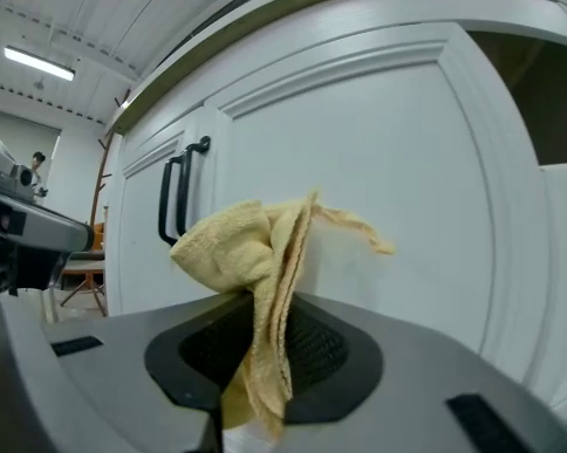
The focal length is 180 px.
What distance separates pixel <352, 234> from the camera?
11.2 centimeters
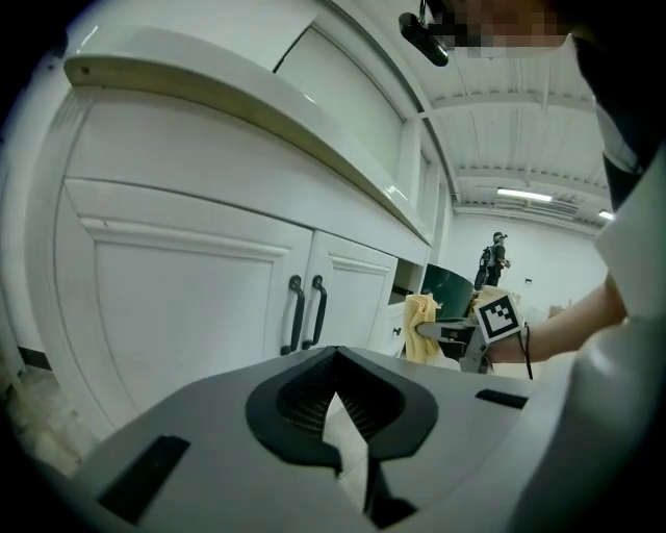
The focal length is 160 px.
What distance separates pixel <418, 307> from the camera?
28.8 centimeters
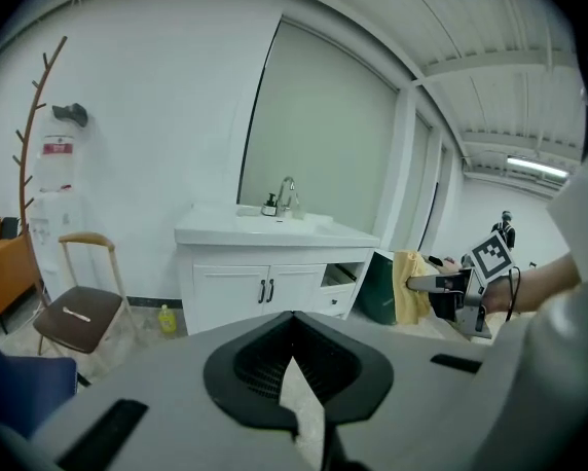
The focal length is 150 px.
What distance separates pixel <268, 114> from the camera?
96.6 centimeters
